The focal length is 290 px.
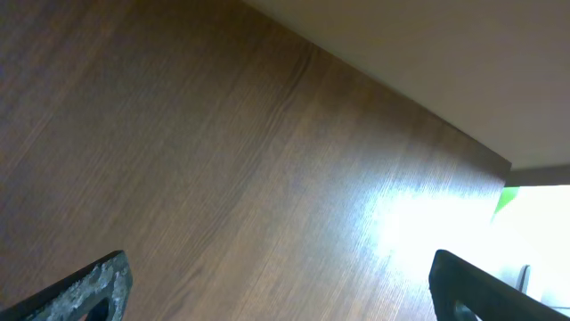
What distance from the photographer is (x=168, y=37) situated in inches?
16.69

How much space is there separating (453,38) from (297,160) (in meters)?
0.245

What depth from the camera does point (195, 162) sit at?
1.335 feet

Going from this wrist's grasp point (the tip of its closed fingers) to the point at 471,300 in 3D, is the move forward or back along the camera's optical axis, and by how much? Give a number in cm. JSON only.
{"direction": "back", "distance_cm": 2.1}

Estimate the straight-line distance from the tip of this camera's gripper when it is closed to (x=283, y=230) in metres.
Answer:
0.327

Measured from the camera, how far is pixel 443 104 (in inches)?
17.39

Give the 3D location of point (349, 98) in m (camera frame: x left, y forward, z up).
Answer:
(-0.106, 0.457, 0.097)

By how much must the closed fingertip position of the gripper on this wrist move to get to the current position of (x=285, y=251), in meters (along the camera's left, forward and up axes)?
(-0.005, 0.317, -0.095)

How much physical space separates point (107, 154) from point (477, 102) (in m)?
0.518

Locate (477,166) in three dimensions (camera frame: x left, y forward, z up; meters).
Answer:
(-0.327, 0.479, -0.011)

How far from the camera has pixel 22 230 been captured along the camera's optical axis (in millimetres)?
363

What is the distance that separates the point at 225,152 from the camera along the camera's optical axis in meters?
0.416

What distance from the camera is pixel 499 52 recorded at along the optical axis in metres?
0.317

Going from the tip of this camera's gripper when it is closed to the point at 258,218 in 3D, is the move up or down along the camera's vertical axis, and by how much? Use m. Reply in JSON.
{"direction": "down", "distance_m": 0.049}

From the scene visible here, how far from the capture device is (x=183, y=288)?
384mm

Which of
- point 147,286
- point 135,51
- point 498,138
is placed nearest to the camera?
point 147,286

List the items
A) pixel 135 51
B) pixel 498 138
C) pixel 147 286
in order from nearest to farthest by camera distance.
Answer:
pixel 147 286 → pixel 135 51 → pixel 498 138

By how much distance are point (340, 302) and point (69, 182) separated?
0.407 meters

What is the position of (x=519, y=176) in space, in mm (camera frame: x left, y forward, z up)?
(-403, 486, -28)

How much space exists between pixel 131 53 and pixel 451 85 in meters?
0.454

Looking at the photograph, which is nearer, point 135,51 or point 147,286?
point 147,286

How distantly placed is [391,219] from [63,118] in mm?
489

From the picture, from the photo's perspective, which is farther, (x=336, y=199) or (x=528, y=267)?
(x=528, y=267)

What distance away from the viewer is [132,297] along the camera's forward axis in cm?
37.2

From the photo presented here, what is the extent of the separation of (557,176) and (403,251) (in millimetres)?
261

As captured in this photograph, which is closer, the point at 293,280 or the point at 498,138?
the point at 293,280

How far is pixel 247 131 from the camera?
42.5cm
